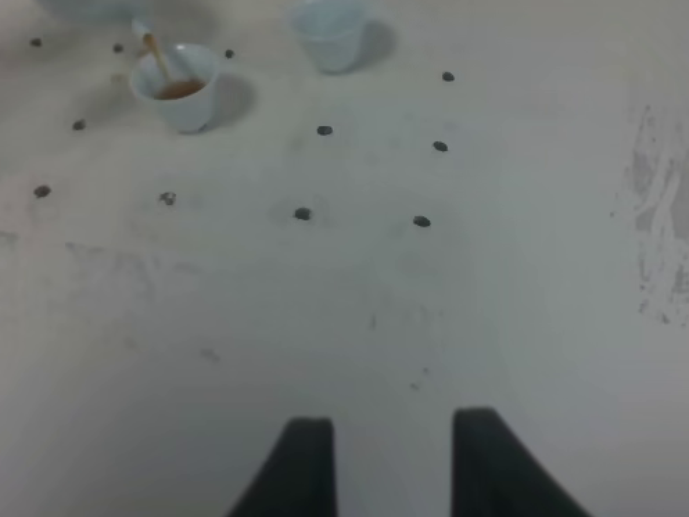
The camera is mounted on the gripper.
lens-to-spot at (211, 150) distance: 55cm.
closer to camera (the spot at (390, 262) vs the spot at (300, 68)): The spot at (390, 262).
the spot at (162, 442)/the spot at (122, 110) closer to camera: The spot at (162, 442).
